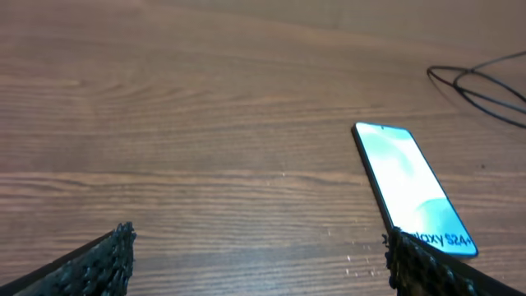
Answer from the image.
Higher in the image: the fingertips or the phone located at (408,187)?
the phone located at (408,187)
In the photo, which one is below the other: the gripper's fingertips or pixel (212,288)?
pixel (212,288)
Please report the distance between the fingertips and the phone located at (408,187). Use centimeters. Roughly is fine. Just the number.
22
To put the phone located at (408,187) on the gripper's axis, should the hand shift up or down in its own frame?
down
